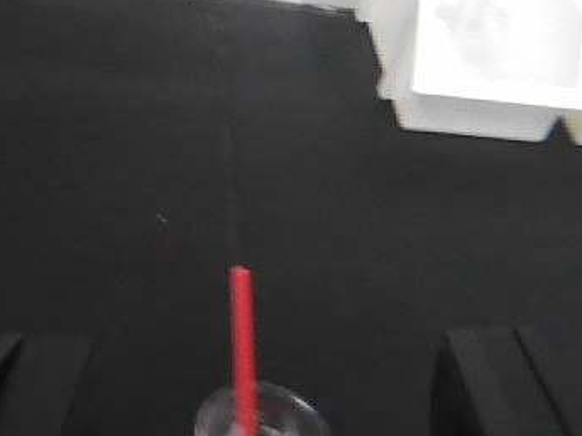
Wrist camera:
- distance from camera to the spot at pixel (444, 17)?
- 81.2 centimeters
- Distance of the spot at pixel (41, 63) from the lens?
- 67.9 centimeters
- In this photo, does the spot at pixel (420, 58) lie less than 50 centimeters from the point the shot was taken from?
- No
